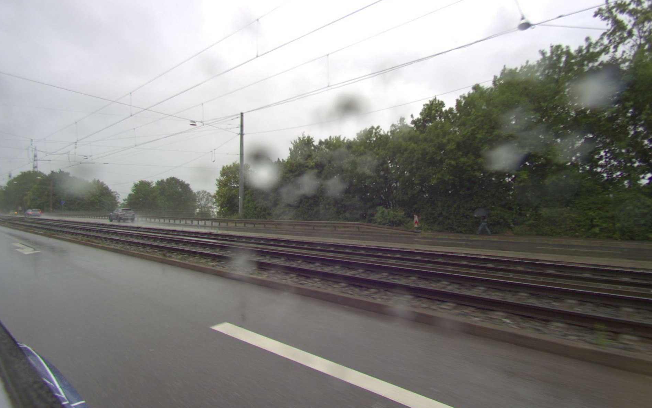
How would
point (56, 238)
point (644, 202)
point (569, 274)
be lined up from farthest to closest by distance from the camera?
point (644, 202), point (56, 238), point (569, 274)

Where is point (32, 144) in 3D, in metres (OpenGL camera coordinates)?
(-26.59, 5.27, -30.77)

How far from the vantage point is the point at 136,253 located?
10.3 meters

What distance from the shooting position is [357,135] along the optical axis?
36.3 metres

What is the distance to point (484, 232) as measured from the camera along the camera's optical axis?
22.4m

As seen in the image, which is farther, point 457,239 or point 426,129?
point 426,129

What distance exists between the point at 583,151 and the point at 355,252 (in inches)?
937

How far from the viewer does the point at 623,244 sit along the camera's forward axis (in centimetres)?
1588

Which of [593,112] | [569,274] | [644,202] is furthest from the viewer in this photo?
[593,112]

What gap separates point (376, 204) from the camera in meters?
29.6

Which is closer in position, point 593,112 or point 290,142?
point 593,112

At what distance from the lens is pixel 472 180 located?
2308 centimetres

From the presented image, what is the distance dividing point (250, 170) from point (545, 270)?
132ft

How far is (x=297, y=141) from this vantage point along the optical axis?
36.2 meters

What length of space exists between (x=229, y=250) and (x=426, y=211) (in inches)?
691

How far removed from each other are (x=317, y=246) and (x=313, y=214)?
57.7 ft

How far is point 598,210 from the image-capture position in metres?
19.4

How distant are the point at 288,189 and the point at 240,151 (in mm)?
8886

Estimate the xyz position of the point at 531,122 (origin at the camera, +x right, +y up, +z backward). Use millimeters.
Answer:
(12089, 4634, -20296)

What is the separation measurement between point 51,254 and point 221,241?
224 inches

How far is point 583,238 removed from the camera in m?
19.2

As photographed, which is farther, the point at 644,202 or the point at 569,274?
the point at 644,202

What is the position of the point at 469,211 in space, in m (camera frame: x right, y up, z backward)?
(9.61, -0.50, -23.05)
